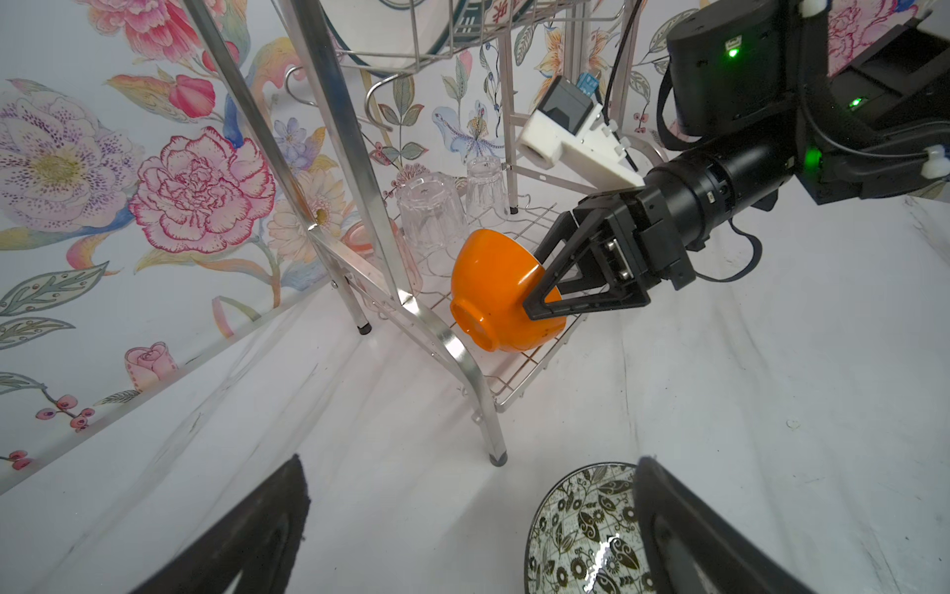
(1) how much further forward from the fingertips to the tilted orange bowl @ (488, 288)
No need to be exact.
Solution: 18 centimetres
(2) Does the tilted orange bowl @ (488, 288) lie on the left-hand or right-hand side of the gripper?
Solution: right
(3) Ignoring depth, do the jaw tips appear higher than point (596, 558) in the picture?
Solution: yes
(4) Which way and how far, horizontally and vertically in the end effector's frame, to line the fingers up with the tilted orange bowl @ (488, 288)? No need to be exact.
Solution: right 2 centimetres, then down 3 centimetres
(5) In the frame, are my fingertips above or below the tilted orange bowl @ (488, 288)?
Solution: below
